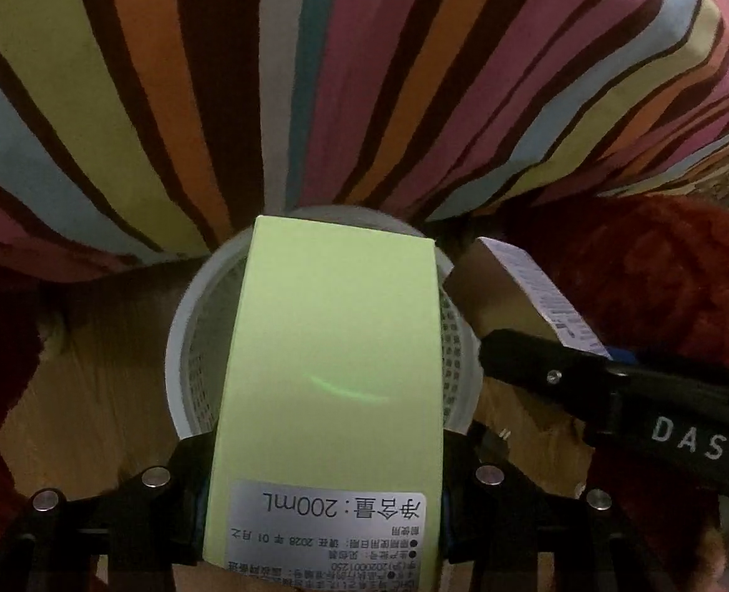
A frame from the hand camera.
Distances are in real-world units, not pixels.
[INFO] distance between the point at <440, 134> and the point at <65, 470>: 23.3in
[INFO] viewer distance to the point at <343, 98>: 5.4in
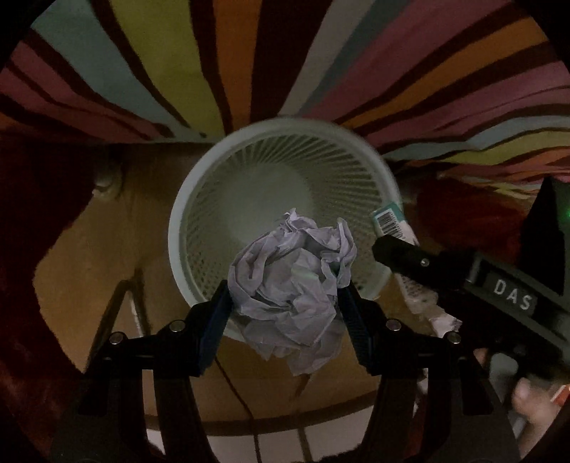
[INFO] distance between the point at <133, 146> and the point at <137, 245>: 7.7in
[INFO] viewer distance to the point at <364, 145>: 7.5in
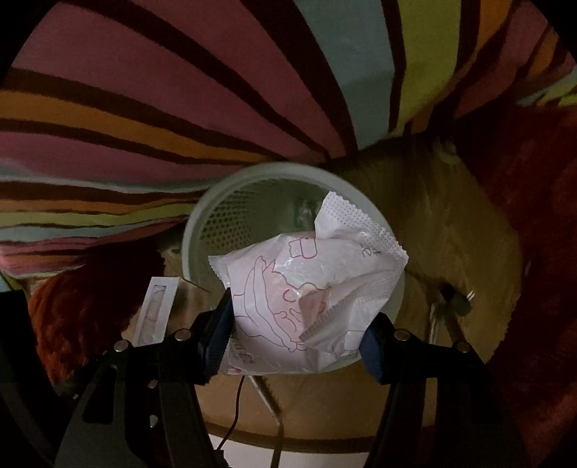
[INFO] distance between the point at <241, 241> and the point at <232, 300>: 9.5in
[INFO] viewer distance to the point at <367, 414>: 20.7in
